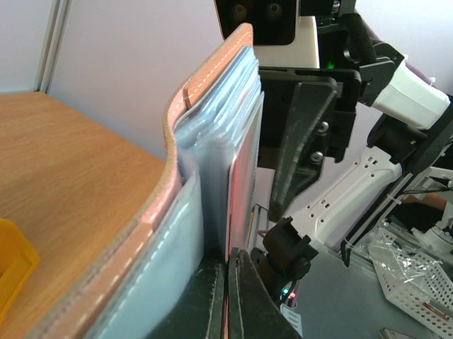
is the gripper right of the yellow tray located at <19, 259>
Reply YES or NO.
YES
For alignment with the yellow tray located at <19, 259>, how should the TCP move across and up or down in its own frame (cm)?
24.6 centimeters to the left, then 16.9 centimeters down
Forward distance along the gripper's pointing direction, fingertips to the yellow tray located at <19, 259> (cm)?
17.0 centimeters
